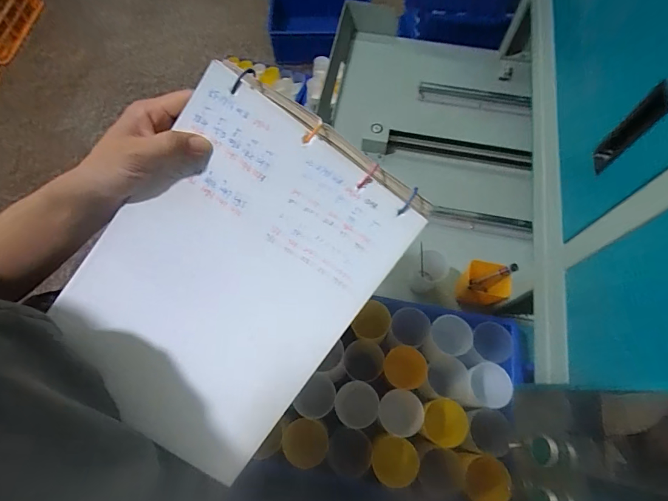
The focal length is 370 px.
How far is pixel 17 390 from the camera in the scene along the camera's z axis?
21.3 cm

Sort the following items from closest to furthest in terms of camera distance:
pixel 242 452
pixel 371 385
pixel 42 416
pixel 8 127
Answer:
pixel 42 416 < pixel 242 452 < pixel 371 385 < pixel 8 127

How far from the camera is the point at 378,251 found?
30.4 centimetres

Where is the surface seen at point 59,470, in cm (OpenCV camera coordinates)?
(-16.0, 12.9, 21.7)

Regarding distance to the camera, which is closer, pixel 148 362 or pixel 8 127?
pixel 148 362

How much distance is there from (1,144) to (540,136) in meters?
1.889

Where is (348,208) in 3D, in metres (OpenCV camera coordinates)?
(0.011, -0.033, 0.298)

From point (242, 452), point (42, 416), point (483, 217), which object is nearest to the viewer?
point (42, 416)

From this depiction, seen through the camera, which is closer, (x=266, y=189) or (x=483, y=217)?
(x=266, y=189)

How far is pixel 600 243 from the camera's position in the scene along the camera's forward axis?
17.24 inches

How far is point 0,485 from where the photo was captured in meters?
0.188

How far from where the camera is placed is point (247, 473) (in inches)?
19.94

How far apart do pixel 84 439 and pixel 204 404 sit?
98mm

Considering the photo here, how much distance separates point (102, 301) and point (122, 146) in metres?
0.130

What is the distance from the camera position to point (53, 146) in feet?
4.875

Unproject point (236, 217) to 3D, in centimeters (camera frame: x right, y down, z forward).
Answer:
(-7.8, -2.7, 29.9)

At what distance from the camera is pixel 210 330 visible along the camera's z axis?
1.060 ft

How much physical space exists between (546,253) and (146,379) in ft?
1.804

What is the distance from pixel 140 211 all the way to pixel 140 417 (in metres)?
0.178

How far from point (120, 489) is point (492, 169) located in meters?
0.899

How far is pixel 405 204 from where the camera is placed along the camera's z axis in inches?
11.69

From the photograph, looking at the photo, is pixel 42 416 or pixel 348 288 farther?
pixel 348 288

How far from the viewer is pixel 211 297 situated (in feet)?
1.054
